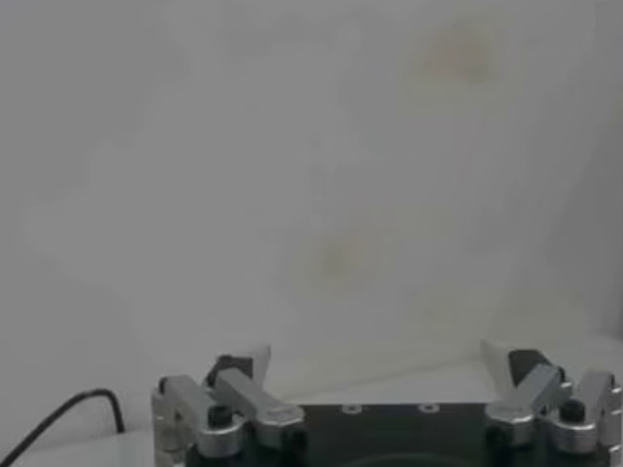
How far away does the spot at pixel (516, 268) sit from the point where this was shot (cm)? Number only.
56.9
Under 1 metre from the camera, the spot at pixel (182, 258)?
Yes
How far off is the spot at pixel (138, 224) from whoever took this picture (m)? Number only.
0.545
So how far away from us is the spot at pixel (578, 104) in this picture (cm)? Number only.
54.7
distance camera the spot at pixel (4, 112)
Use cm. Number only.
52.9
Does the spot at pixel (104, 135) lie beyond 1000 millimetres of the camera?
No
